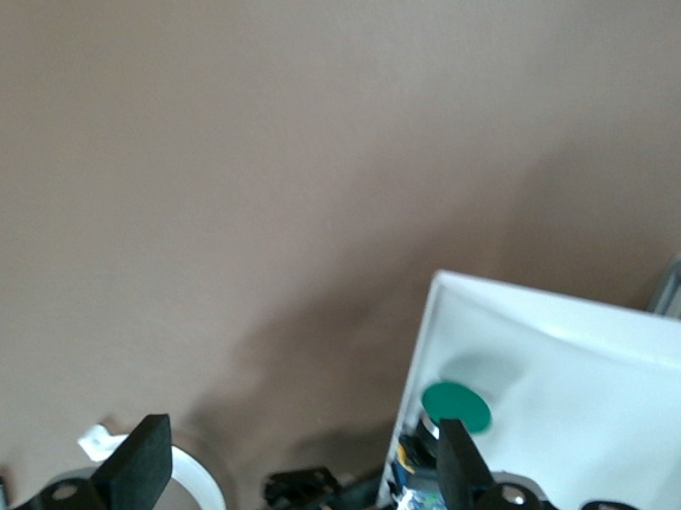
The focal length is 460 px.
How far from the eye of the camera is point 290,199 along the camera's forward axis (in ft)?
1.12

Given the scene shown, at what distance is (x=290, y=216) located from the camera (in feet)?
1.14

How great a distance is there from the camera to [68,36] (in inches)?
13.10

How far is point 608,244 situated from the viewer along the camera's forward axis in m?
0.31

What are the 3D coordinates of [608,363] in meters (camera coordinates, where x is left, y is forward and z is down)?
(-0.136, 0.231, 0.055)

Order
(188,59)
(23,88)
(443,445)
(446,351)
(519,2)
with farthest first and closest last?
(23,88) > (188,59) > (519,2) > (446,351) > (443,445)

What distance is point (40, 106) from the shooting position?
13.99 inches

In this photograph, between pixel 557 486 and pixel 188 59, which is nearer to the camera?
pixel 557 486

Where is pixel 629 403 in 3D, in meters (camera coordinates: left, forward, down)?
(-0.157, 0.247, 0.081)

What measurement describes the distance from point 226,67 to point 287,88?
46 millimetres

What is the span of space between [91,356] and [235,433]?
0.508 feet

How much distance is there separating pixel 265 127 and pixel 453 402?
8.72 inches

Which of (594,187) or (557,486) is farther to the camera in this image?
(594,187)

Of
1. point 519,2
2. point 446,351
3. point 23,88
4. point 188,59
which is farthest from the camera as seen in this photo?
point 23,88

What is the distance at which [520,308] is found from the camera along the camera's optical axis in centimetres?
21.7

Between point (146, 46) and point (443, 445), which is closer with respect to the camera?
point (443, 445)

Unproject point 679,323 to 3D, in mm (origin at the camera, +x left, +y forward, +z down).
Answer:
(-159, 214, 32)

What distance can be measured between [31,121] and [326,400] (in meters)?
0.33

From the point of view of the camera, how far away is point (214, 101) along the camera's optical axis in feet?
1.08

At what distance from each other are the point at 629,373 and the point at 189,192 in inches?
12.31

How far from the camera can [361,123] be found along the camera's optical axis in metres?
0.32

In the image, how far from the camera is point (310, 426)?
41.0 cm

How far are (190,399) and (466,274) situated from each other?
0.909 feet
